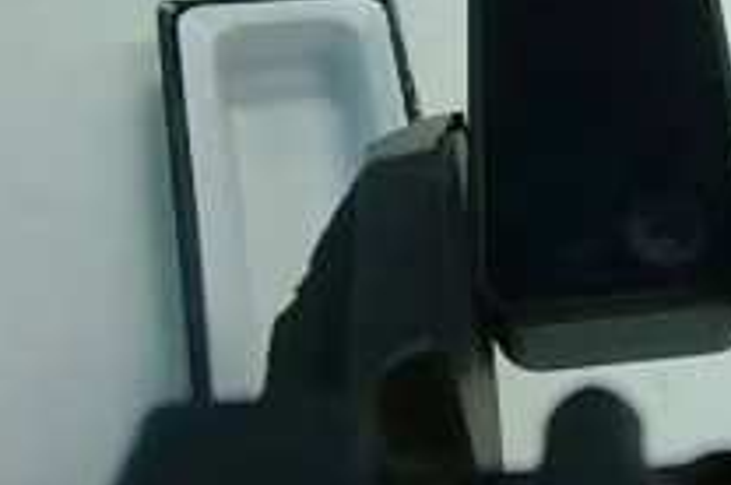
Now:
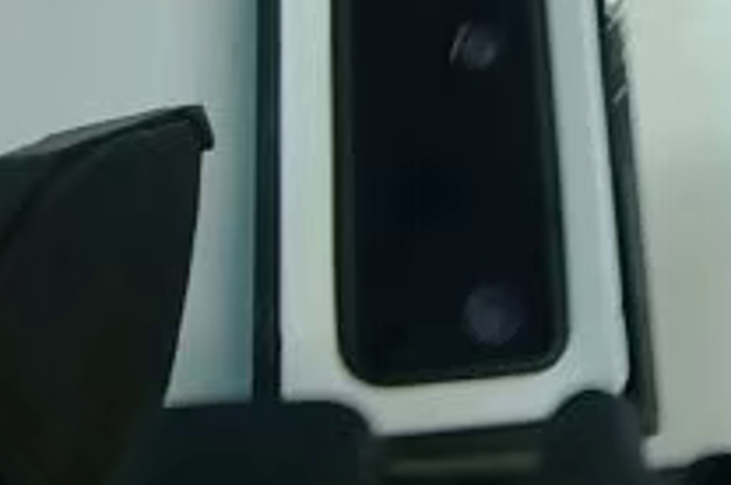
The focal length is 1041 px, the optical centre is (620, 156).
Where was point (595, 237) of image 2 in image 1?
hidden
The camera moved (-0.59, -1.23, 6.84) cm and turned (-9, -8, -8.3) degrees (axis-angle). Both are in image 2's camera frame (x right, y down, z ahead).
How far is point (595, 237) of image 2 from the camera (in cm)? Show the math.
Match in image 1: hidden, so can't triangulate
Depth ≈ 13.3 cm
